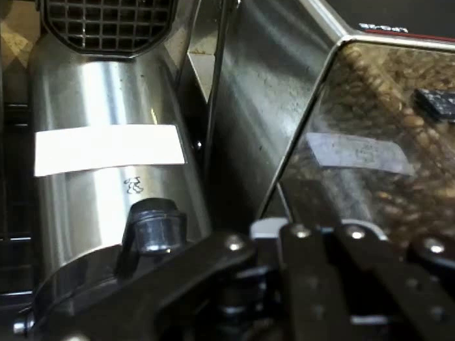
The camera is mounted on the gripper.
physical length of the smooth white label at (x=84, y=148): 4 inches
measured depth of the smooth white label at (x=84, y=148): 14 inches
